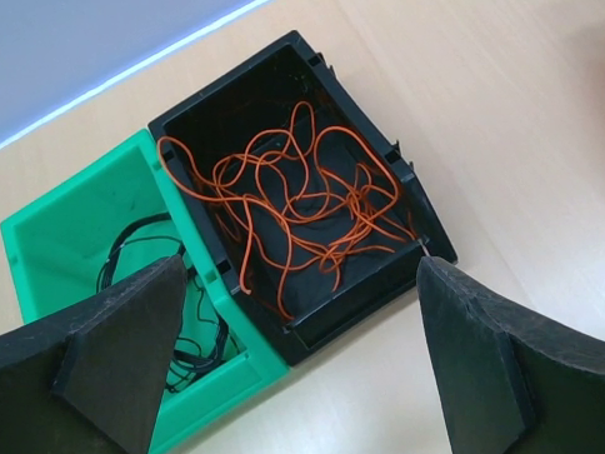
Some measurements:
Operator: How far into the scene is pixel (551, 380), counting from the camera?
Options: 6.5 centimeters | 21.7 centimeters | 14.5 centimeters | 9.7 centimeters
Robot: 6.5 centimeters
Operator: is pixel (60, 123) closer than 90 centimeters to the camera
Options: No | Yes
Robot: Yes
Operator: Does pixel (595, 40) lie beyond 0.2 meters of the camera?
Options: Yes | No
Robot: Yes
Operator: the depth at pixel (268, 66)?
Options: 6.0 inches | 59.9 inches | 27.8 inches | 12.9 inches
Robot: 12.9 inches
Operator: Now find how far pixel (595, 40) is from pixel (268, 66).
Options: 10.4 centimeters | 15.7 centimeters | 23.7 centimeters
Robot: 23.7 centimeters
